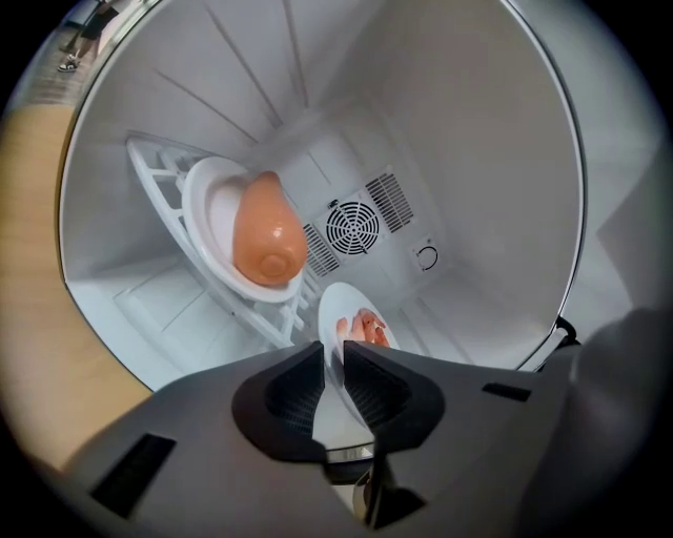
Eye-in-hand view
Quick one: depth of the spot at (462,269)? 23.6 centimeters
Which one is deeper in the image, the spot at (293,139) or the spot at (264,232)? the spot at (293,139)
For the log: distance between the spot at (264,232) and the spot at (462,269)? 30.6 centimeters
